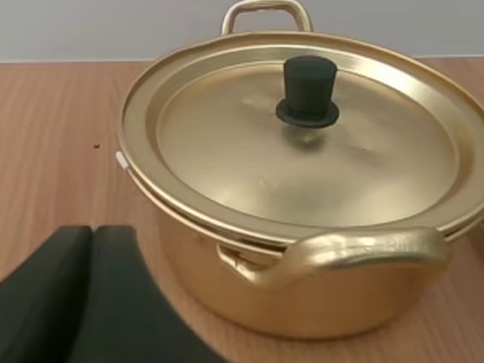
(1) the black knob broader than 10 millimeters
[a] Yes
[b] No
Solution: [a]
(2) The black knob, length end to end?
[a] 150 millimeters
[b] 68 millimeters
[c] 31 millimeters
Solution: [c]
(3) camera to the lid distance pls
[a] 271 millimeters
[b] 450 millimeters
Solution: [a]
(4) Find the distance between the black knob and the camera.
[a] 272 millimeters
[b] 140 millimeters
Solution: [a]
